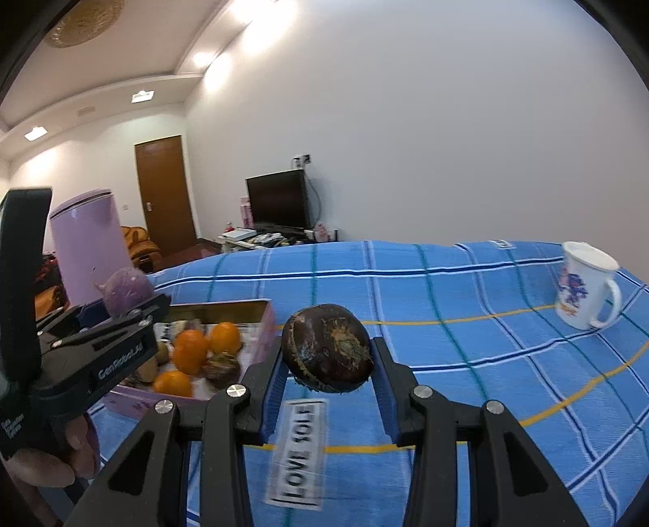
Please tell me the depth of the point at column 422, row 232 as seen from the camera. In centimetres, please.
131.8

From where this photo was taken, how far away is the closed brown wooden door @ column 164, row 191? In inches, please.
131.4

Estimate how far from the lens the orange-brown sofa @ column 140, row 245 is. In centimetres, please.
263.2

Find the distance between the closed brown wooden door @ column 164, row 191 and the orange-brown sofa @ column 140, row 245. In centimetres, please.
127.0

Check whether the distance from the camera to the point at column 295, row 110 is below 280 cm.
Yes.

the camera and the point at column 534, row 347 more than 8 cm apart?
Yes.

